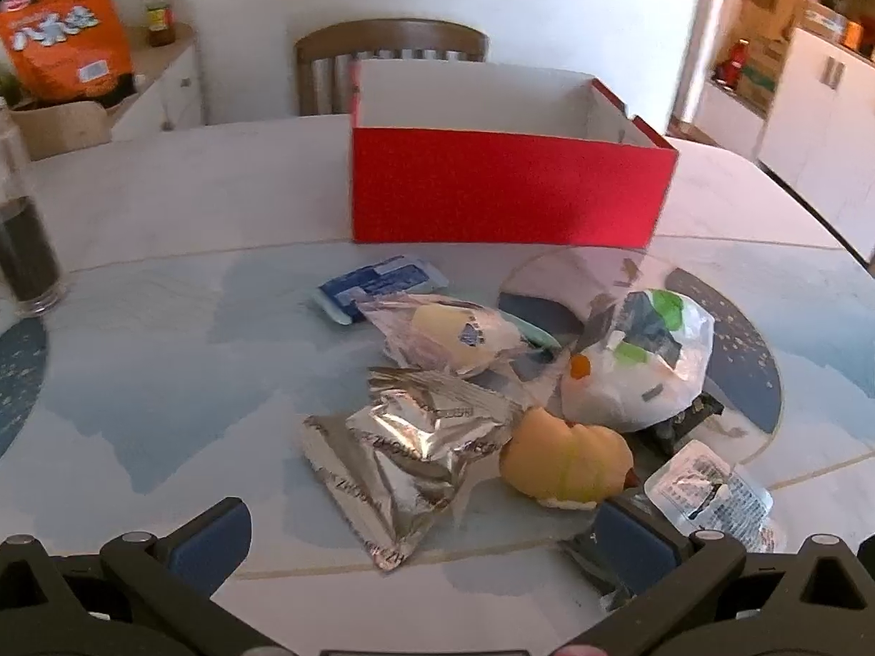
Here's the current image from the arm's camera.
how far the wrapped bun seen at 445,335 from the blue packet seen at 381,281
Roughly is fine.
Estimated: 10 centimetres.

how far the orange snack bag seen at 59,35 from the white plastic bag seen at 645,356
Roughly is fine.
Estimated: 81 centimetres.

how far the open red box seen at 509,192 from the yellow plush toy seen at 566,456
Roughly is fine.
Estimated: 25 centimetres.

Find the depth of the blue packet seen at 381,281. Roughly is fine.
39 centimetres.

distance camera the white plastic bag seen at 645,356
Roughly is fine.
The depth is 29 centimetres.

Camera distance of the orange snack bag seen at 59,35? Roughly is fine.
50 centimetres, roughly.

